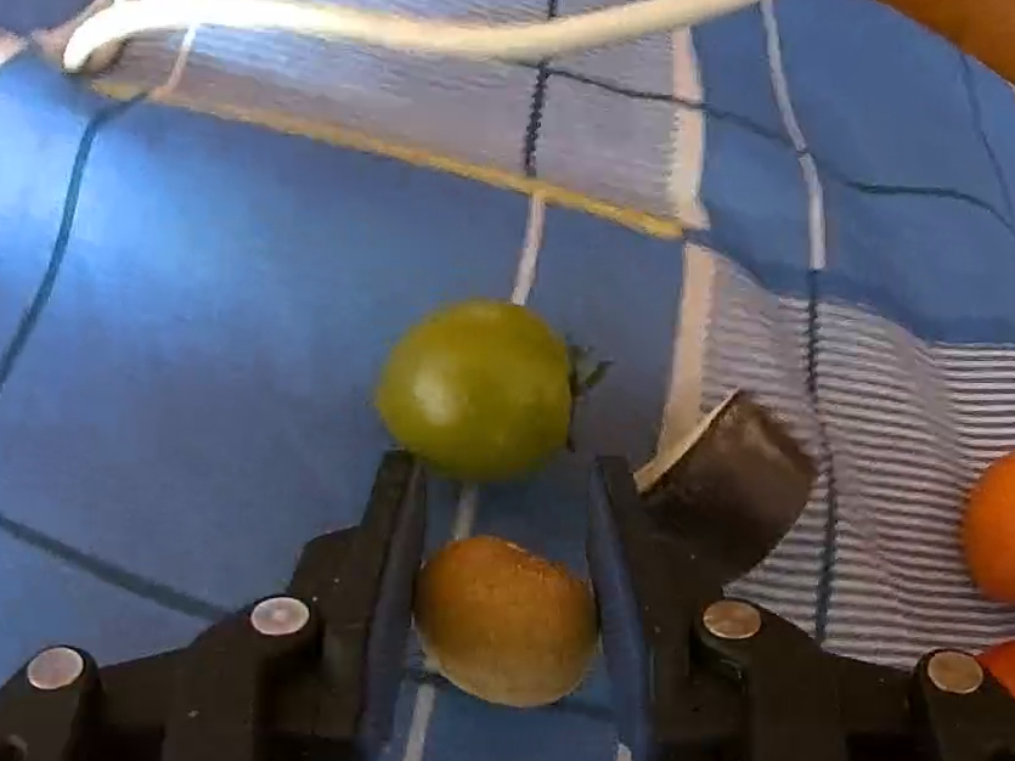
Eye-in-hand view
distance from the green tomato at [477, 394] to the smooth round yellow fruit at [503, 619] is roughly 1.4 inches
